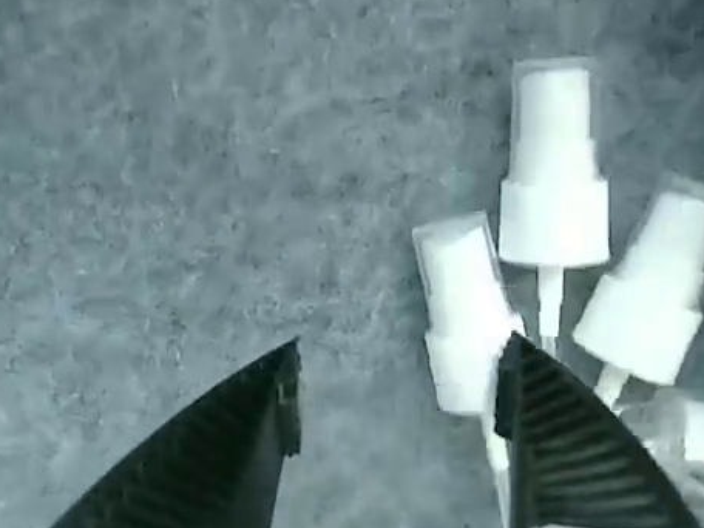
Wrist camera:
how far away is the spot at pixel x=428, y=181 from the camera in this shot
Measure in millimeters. 161 mm
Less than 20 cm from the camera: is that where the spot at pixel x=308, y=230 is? yep
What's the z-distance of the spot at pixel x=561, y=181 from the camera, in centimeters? 14.2 cm
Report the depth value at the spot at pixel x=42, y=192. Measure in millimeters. 163 mm
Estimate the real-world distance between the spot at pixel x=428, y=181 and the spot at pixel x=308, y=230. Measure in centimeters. 3.0 cm
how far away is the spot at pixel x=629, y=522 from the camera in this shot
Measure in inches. 3.3 in
